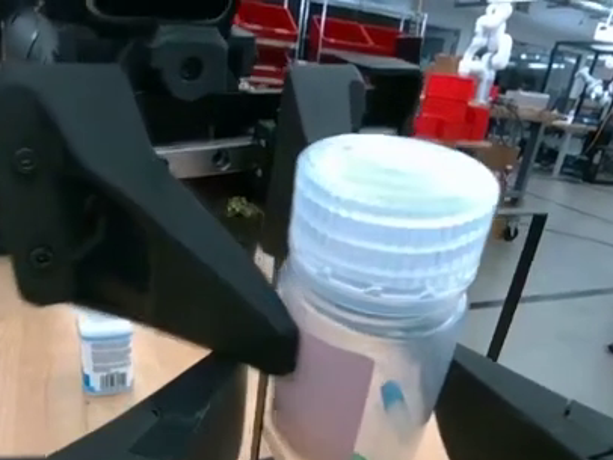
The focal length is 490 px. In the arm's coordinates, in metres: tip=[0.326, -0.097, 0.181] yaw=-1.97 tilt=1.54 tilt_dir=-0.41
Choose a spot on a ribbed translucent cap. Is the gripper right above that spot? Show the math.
Ribbed translucent cap: at (396, 195)
Where the gripper would land: (336, 356)
Offset right in the picture ≈ 0.000 m
Offset up in the picture ≈ -0.023 m (measured in the arm's xy plane; from this camera angle, the point appears above the landing spot)
Picture right, in the arm's axes = (cos(yaw), sin(yaw)) = (cos(-1.97), sin(-1.97)) = (-0.389, -0.921)
Picture up, in the arm's axes = (-sin(yaw), cos(yaw)) = (0.921, -0.389)
Move = offset right × picture right + offset up × picture up = 0.000 × (-0.389, -0.921) + (-0.023) × (0.921, -0.389) = (-0.021, 0.009) m
New position = tip + move = (0.326, -0.097) + (-0.021, 0.009) = (0.305, -0.088) m
Distance to move = √((-0.021)² + 0.009²) = 0.023 m
Lined up (within 0.02 m)? 0.023 ≥ 0.02, so no
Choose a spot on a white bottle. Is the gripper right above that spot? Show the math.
White bottle: at (103, 329)
Where the gripper would land: (336, 356)
Offset right in the picture ≈ -0.133 m
Offset up in the picture ≈ 0.220 m
Picture right, in the arm's axes = (cos(yaw), sin(yaw)) = (cos(-1.97), sin(-1.97)) = (-0.389, -0.921)
Picture up, in the arm's axes = (-sin(yaw), cos(yaw)) = (0.921, -0.389)
Move = offset right × picture right + offset up × picture up = -0.133 × (-0.389, -0.921) + 0.220 × (0.921, -0.389) = (0.254, 0.037) m
New position = tip + move = (0.326, -0.097) + (0.254, 0.037) = (0.580, -0.060) m
Distance to move = √(0.254² + 0.037²) = 0.257 m
Lined up (within 0.02 m)? 0.257 ≥ 0.02, so no
